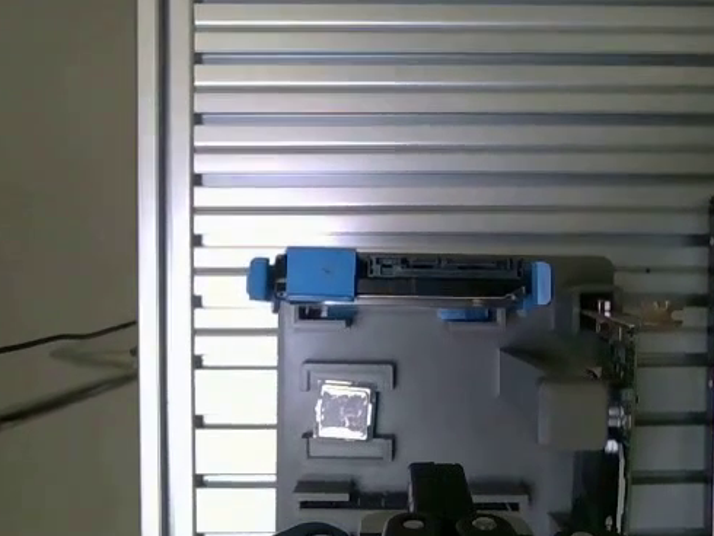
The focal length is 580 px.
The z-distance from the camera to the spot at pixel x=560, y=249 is 371 mm.
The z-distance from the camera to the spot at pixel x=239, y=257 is 384 mm.
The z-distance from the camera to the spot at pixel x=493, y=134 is 377 mm.
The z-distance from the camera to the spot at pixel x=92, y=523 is 1189 mm.
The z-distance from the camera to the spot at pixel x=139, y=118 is 389 mm.
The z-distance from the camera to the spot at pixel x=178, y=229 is 386 mm.
